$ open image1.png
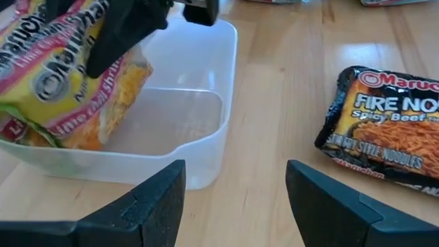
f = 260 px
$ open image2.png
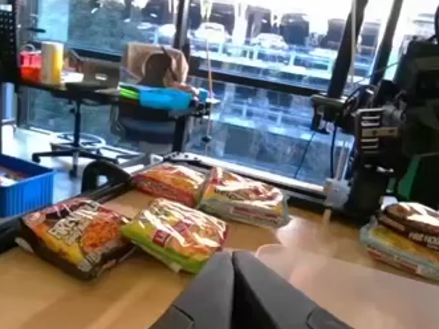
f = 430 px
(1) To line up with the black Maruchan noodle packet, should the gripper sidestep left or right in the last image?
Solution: left
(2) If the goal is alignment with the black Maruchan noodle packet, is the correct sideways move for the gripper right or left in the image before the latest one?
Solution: right
